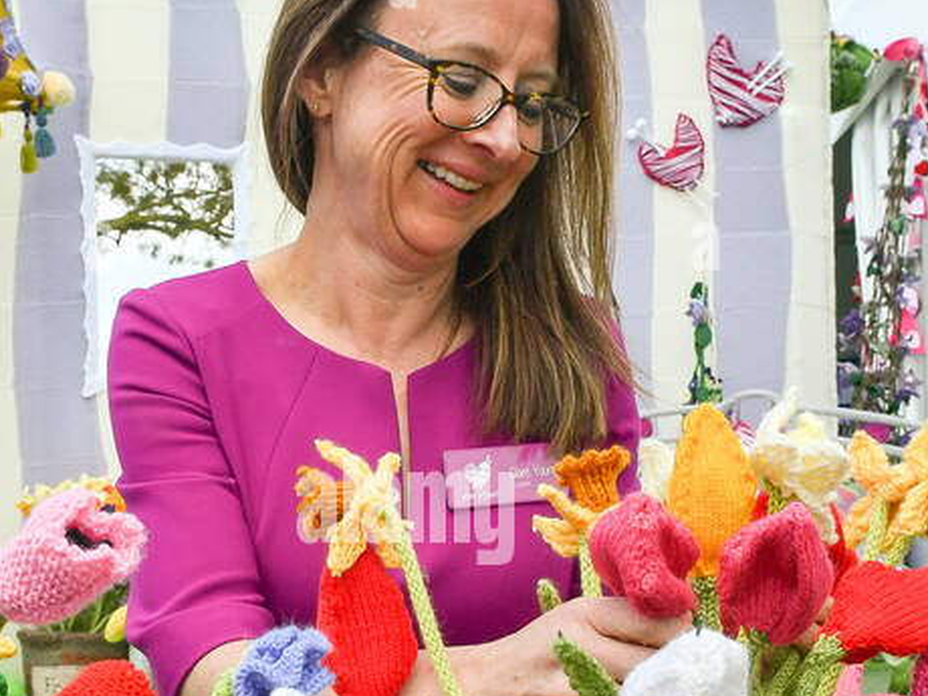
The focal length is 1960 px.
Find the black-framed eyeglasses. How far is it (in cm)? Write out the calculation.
Pixel: (485, 97)
Opposite edges: (354, 33), (573, 136)
Apparent size = √((573 − 354)² + (136 − 33)²) = 242 px
True size ≈ 14.1 cm
Distance from the camera = focal length × true size / apparent size = 1960 × 14.1 / 242 = 114.2 cm
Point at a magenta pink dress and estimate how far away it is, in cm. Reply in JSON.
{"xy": [257, 577], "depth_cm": 113.4}
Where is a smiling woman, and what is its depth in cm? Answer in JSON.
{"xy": [412, 374], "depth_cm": 124.3}
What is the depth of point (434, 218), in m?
1.177
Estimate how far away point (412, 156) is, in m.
1.156
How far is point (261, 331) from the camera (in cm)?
123.4
